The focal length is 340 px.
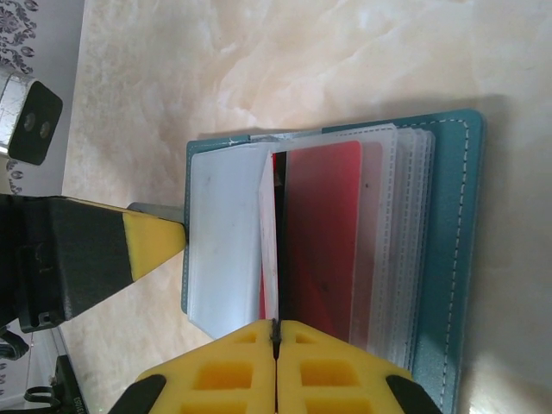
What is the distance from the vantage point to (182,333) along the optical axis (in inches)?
8.51

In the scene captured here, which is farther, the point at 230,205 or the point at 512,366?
the point at 230,205

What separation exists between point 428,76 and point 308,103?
0.165 feet

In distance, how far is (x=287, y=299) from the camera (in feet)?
0.421

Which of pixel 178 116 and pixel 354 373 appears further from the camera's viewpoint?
pixel 178 116

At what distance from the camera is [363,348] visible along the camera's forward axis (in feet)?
0.332

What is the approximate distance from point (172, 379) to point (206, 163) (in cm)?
13.3

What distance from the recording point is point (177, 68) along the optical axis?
230 millimetres

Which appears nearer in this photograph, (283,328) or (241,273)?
(283,328)

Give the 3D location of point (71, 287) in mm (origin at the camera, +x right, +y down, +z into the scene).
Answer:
(-99, 37, 162)

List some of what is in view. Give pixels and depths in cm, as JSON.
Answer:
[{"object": "pale inner sleeve", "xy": [226, 234], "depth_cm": 16.6}, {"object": "red card", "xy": [323, 224], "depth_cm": 11.4}]

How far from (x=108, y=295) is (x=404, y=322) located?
5.47 inches

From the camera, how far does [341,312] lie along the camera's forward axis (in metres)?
0.107

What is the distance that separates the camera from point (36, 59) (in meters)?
0.474

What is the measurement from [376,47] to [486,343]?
4.01 inches

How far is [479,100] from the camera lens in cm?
9.6

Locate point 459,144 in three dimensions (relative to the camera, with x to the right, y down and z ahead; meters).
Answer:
(0.049, -0.018, 0.091)

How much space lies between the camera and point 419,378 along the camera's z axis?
0.097 meters
